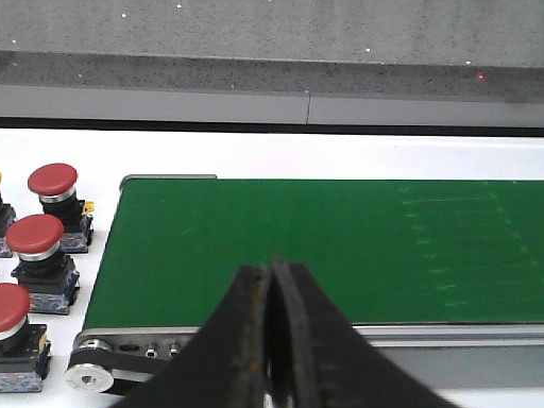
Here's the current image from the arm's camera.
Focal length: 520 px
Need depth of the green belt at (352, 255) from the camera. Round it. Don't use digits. Thirty-eight centimetres.
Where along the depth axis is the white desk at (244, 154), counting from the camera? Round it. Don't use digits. Fifty-nine centimetres.
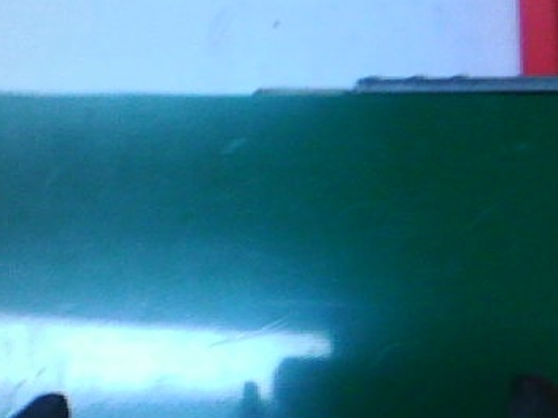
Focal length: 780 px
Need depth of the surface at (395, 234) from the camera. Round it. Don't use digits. Twenty-four centimetres.
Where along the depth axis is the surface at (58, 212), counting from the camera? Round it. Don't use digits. Twenty-five centimetres.
